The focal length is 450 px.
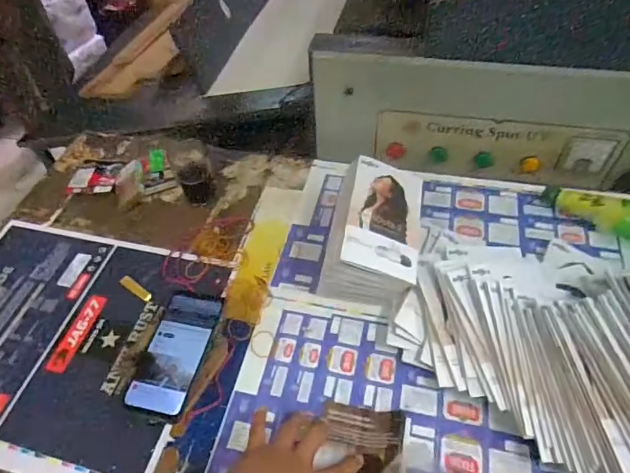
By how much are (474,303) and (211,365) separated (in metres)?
0.339

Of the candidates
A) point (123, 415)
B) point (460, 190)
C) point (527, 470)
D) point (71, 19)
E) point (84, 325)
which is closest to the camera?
point (527, 470)

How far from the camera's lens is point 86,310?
2.089ft

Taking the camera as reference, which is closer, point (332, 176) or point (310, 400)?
point (310, 400)

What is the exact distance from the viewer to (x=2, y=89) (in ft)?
6.286

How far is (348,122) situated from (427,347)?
1.368ft

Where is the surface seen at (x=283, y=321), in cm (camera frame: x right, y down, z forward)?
(-4.4, 11.7, 61.9)

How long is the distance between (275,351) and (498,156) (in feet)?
1.687

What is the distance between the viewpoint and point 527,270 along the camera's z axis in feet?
1.967

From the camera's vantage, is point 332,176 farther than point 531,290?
Yes

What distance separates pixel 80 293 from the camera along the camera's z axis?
65.8 cm

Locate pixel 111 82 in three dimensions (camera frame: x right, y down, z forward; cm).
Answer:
(-63.1, -47.5, 137.6)

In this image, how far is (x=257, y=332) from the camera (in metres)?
0.609

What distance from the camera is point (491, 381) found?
0.529m

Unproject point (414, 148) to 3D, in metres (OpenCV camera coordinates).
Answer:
(0.178, -0.159, 0.821)

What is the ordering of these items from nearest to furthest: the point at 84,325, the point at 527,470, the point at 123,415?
the point at 527,470, the point at 123,415, the point at 84,325

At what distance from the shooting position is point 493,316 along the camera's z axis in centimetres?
55.3

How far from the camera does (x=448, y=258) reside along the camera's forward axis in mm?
616

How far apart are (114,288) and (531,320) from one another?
0.562 meters

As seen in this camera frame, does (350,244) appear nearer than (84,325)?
Yes

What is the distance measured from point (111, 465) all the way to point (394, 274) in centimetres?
40.2

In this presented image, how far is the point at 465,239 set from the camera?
0.674 metres

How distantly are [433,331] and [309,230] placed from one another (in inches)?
9.82
